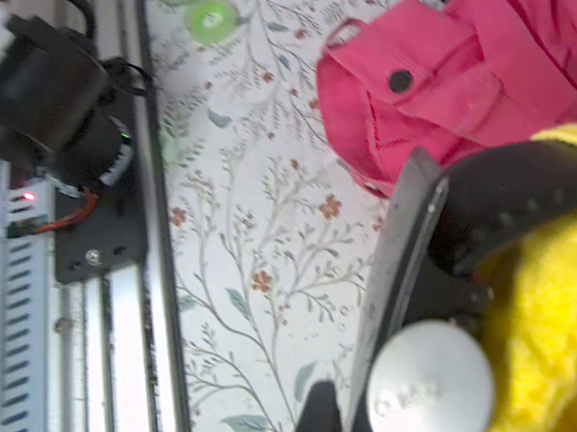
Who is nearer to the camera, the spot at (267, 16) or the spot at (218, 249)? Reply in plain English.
Of the spot at (267, 16) and the spot at (218, 249), the shallower in depth is the spot at (218, 249).
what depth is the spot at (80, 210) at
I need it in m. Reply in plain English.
The camera sees the spot at (80, 210) at a depth of 0.488 meters.
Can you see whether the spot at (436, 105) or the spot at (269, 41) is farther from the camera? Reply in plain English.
Of the spot at (436, 105) and the spot at (269, 41), the one farther from the camera is the spot at (269, 41).
